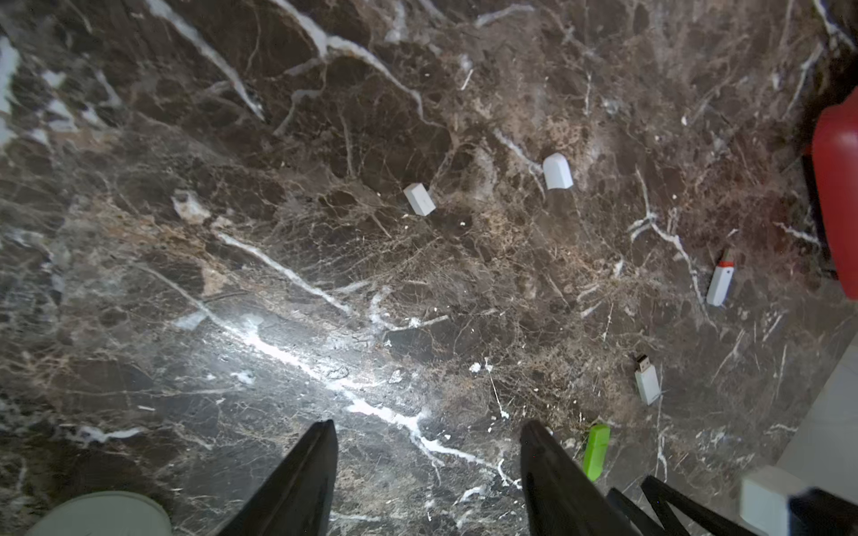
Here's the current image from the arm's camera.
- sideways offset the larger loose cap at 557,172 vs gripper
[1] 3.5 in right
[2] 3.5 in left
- 1
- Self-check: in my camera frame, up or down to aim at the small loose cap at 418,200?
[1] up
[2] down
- 1
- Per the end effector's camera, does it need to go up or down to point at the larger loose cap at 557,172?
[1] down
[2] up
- 2
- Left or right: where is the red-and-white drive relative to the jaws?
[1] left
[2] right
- 2
